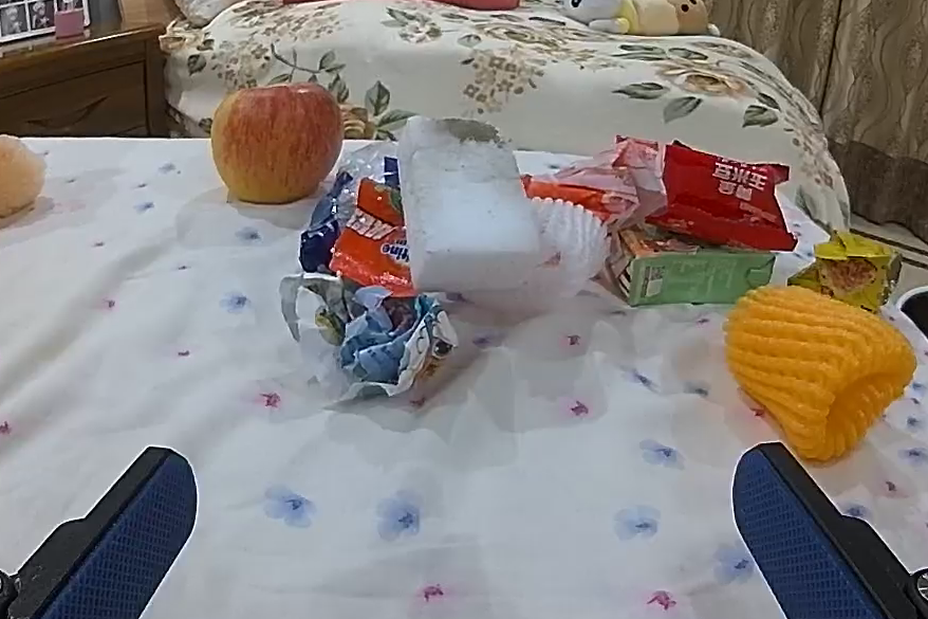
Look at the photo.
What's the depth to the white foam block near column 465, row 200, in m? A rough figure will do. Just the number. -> 0.26
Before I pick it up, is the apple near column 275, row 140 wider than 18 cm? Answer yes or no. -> No
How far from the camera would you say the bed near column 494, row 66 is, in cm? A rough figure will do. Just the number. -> 110
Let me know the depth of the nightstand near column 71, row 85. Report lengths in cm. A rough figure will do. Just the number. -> 113
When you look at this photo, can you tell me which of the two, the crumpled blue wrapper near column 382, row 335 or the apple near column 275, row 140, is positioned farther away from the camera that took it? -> apple
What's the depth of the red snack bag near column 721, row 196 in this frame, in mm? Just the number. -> 310
